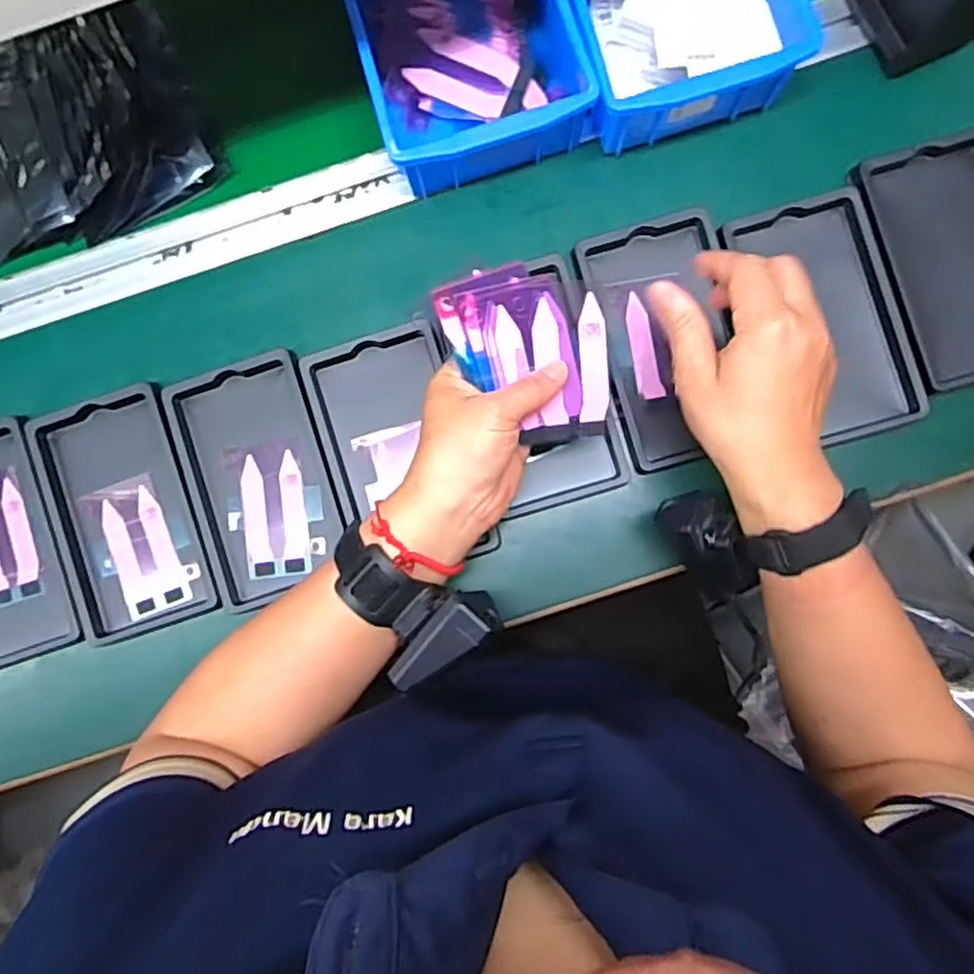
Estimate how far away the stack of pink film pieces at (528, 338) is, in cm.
39.6
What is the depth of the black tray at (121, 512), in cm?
46.7
